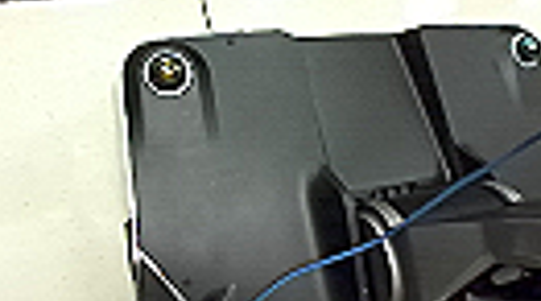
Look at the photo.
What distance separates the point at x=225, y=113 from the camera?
Close to 18.0 inches.
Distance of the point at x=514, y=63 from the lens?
Estimated at 22.8 inches.
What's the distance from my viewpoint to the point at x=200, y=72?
18.2 inches or so.
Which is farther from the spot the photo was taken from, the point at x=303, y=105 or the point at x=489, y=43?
Farther: the point at x=489, y=43
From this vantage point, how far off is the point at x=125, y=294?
28.3 inches from the camera.
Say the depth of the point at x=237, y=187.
Looks like 17.1 inches.
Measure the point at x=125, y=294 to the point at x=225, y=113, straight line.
roughly 18.2 inches
